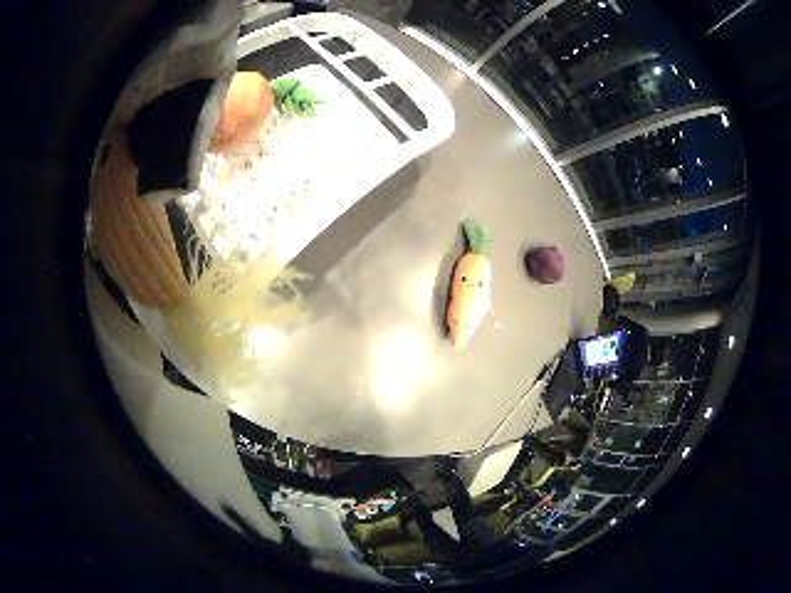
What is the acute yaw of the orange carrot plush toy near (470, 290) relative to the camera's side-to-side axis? 72°.
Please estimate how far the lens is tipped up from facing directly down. 21°.
